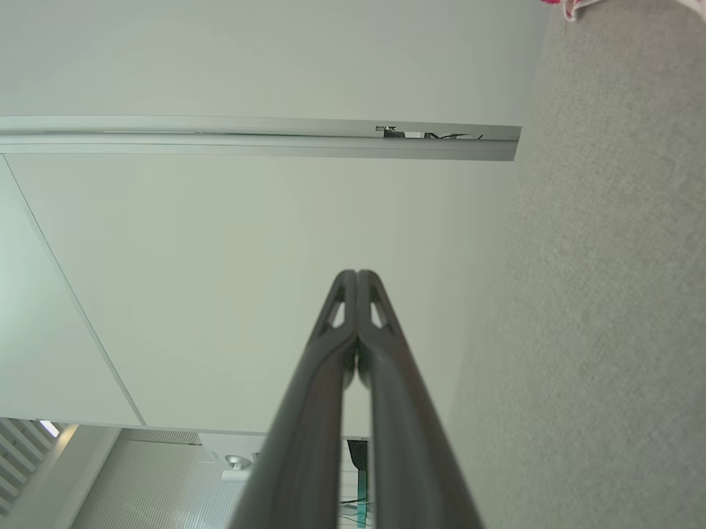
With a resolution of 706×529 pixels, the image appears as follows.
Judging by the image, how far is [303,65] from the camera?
0.565 meters

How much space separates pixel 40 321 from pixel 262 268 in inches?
26.11

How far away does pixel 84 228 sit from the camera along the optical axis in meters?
0.770

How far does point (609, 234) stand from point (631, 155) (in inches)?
1.73

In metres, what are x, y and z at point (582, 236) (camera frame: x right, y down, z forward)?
(0.147, -0.018, 0.225)

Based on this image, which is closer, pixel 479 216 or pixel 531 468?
pixel 531 468

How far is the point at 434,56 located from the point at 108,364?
114.6cm

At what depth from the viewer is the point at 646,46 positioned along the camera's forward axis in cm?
17.2

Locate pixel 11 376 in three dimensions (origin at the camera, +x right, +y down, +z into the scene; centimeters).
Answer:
(-106.5, 35.0, 110.2)

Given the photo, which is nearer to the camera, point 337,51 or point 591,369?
point 591,369

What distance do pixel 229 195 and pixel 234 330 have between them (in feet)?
1.254

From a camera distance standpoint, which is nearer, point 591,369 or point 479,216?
point 591,369

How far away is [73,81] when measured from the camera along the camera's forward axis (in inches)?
23.47

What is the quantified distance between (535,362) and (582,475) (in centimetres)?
8.4

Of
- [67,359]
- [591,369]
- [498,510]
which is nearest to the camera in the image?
[591,369]

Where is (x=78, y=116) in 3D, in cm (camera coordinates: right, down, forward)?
(-48.9, -26.4, 63.2)

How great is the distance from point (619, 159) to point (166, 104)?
667 millimetres

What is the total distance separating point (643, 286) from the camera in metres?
0.173

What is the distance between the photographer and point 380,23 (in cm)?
52.8

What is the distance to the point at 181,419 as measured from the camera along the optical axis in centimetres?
118.1

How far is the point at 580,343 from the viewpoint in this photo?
0.224m

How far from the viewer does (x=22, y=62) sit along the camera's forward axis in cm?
58.0

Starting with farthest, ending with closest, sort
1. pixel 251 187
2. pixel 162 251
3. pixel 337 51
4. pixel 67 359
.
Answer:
pixel 67 359 → pixel 162 251 → pixel 251 187 → pixel 337 51
